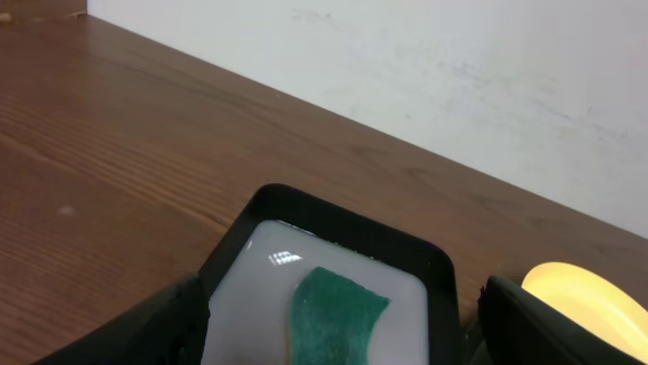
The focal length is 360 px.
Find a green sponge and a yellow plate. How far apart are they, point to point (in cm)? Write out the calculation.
Green sponge: at (336, 309), depth ≈ 25.3 cm
Yellow plate: at (571, 288), depth ≈ 36.6 cm
Difference across the image ≈ 23.8 cm
Depth difference = 36.6 - 25.3 = 11.3 cm
Total distance = √(difference across the image² + depth difference²) = √(23.8² + 11.3²) = 26.3 cm
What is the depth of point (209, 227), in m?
0.321
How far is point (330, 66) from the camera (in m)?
0.574
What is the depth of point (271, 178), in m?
0.411
